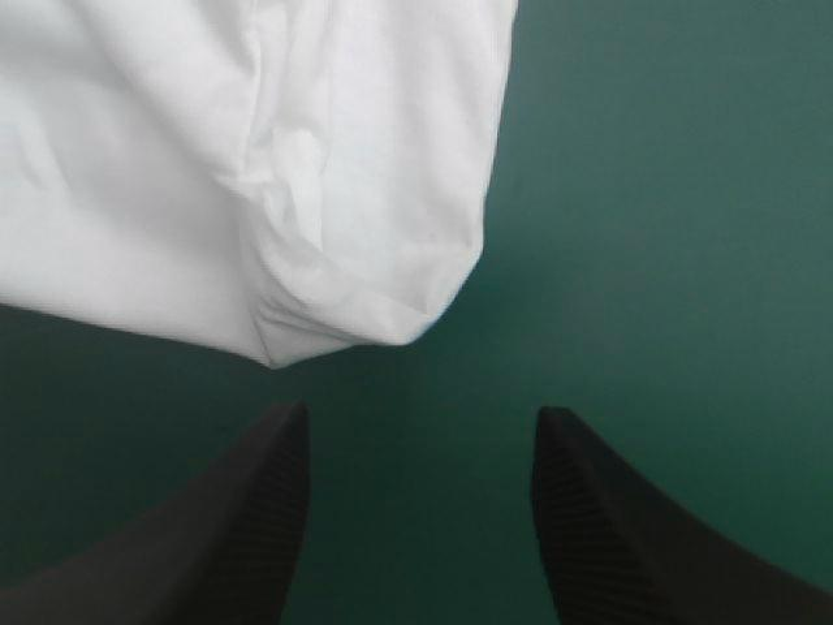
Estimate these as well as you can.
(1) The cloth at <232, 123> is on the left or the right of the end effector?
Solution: left
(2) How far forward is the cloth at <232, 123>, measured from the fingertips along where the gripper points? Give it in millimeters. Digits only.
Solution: 61
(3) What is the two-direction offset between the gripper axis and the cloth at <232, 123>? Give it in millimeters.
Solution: 47 to the left, 54 up
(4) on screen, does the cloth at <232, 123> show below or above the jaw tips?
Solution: above
